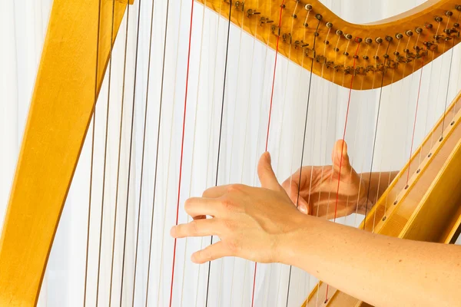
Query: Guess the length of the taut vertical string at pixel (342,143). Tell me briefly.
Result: 0.40 metres end to end.
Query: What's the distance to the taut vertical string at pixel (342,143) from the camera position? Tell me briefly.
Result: It's about 1.47 metres away.
